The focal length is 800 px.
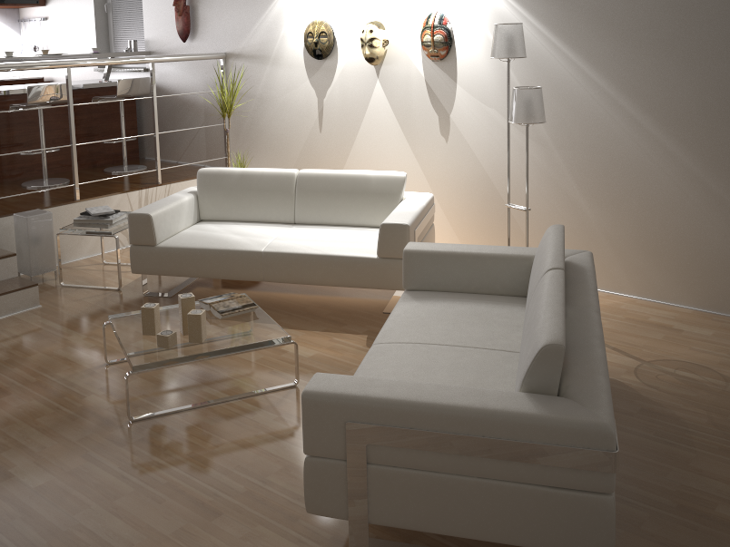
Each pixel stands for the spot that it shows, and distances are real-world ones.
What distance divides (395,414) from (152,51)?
19.4 ft

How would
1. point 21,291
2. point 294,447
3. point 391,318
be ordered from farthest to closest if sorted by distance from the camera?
point 21,291
point 391,318
point 294,447

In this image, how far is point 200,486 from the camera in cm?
308

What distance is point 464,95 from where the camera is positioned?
17.5 ft

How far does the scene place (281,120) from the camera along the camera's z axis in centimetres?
647

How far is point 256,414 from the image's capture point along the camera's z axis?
3.61 metres

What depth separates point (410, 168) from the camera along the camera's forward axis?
577 centimetres

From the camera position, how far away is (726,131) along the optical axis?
4379 millimetres

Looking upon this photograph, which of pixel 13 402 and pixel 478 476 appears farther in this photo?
pixel 13 402

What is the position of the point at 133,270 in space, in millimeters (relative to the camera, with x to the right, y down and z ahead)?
(-1439, -16, 4959)

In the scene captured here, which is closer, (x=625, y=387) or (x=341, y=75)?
(x=625, y=387)

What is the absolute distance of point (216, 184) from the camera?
211 inches

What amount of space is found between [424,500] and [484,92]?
11.1ft

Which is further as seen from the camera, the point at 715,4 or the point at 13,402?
the point at 715,4

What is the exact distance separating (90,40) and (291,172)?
400 centimetres

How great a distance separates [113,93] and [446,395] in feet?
19.5

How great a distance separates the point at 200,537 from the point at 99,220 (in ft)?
9.79

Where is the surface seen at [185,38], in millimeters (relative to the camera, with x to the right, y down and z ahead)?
(-1624, -2109, 6903)

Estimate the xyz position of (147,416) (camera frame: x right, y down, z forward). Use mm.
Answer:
(-949, 615, 3580)

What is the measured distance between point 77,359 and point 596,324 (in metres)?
2.64

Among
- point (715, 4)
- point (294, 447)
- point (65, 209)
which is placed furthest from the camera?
point (65, 209)

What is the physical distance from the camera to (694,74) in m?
4.39

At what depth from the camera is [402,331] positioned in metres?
3.43
